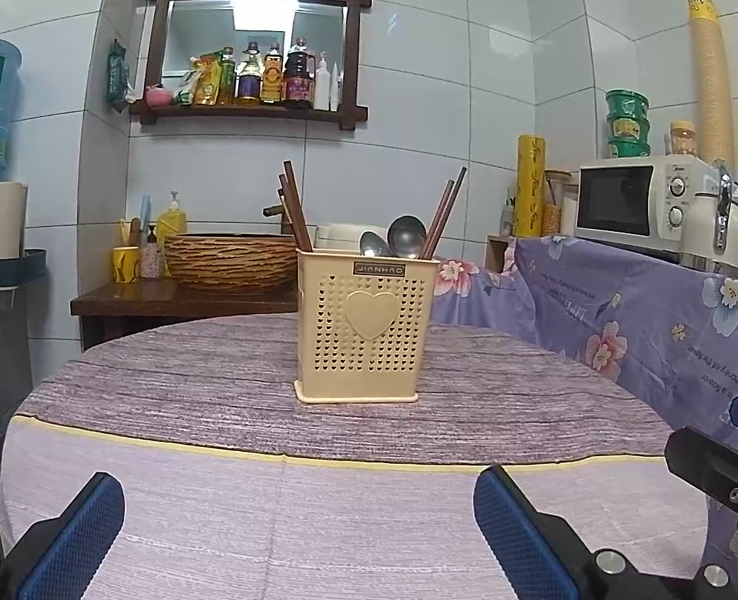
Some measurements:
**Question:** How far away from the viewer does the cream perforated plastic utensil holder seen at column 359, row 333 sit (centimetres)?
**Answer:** I'd estimate 43.9 centimetres.

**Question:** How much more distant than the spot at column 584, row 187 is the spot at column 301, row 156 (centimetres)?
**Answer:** Around 19.1 centimetres deeper.

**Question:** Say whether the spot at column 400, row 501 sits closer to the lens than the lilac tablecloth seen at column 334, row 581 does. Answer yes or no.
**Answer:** no

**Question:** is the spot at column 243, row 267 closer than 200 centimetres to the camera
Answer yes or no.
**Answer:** yes

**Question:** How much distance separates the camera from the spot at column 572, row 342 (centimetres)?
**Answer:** Roughly 106.2 centimetres.

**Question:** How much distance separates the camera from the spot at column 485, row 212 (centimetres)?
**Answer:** Around 158.7 centimetres.

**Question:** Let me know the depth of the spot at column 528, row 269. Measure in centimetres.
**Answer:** Looks like 132.1 centimetres.

